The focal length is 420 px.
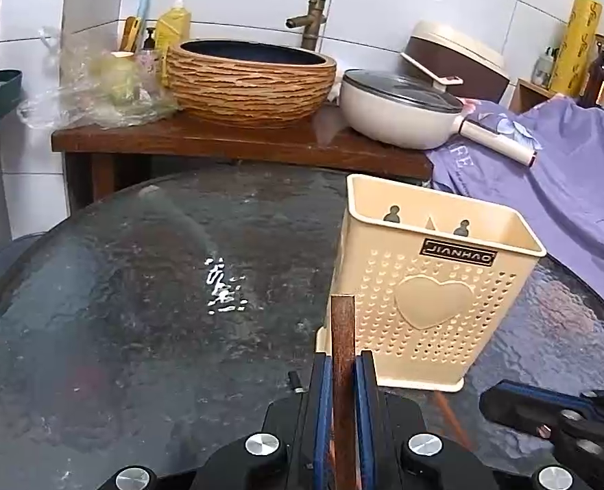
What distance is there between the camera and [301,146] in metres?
0.794

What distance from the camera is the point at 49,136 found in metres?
0.754

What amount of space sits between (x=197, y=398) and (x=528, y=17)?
144.2 centimetres

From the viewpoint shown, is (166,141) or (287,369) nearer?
(287,369)

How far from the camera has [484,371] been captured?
0.367 m

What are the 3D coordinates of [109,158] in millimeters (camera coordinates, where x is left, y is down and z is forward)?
(386, -171, 766)

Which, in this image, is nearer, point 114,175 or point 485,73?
point 114,175

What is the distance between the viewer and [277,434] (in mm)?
87

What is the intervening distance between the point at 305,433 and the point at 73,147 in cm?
81.2

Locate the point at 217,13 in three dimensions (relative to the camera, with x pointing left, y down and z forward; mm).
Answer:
(246, -636, 1023)

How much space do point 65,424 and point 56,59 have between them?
0.718 meters

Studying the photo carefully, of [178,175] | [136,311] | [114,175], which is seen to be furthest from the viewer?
[114,175]

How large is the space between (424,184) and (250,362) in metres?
0.650

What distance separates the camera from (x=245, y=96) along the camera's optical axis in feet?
2.495

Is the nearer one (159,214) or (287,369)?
(287,369)

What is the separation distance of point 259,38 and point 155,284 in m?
0.915

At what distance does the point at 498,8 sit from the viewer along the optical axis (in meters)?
1.084

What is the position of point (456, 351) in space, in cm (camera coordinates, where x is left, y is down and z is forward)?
(-12.3, 8.6, 31.5)

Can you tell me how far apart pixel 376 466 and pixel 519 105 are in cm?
147.4

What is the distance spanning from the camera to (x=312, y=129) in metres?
0.894

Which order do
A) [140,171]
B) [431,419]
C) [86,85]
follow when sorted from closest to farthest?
[431,419] < [86,85] < [140,171]

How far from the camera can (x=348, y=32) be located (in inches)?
43.38

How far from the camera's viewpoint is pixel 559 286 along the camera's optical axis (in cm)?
52.2
